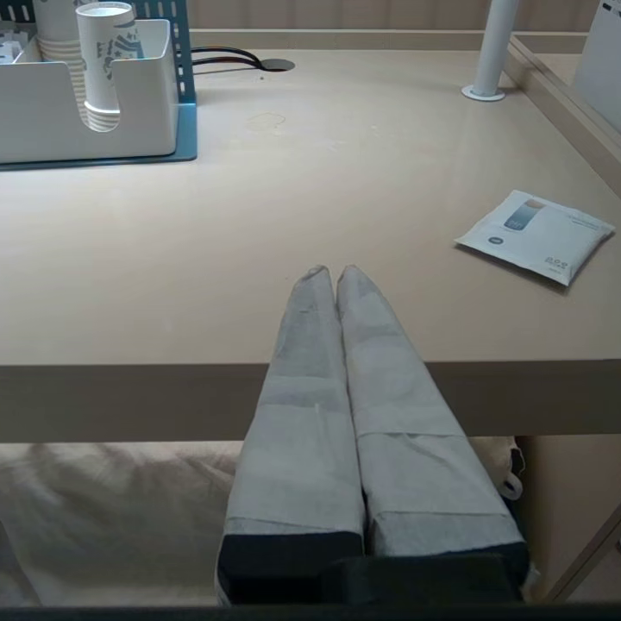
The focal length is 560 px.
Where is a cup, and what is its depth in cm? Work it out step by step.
Position in the image: (110, 44)
Edge pixels: (84, 58), (142, 51)
Size in pixels = sqrt((142 - 84)**2 + (58 - 51)**2) = 58 px
Physical size ~ 5.5 cm
Depth = focal length * physical size / size in pixels = 560 * 5.5 / 58 = 53.1 cm
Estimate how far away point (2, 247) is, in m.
0.478
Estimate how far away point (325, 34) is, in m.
0.873
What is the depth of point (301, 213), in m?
0.522
